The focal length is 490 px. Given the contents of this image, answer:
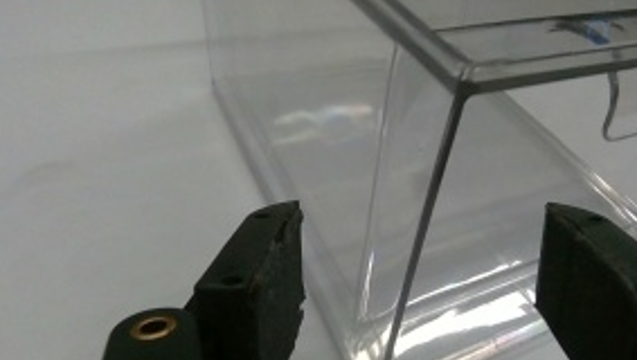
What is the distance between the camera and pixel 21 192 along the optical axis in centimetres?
20.5

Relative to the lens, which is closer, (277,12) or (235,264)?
(235,264)

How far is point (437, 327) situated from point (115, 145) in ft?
0.527

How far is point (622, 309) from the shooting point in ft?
0.222

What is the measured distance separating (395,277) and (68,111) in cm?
20.3

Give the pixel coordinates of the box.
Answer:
(482, 156)

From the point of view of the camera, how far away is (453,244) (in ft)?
0.632

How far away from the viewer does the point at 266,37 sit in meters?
0.162

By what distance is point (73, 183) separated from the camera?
0.689 feet

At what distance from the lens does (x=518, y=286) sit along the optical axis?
17.8 cm

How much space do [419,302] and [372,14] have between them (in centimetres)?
11.5

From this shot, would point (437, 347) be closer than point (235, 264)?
No

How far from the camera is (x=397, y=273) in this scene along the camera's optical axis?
101 millimetres

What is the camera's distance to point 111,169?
0.217 metres

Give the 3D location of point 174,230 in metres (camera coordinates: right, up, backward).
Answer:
(-0.054, -0.020, -0.193)

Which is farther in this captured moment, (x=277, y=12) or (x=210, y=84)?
(x=210, y=84)

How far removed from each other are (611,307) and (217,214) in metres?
0.155

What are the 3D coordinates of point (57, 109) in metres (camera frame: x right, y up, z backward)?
(-0.122, 0.033, -0.247)
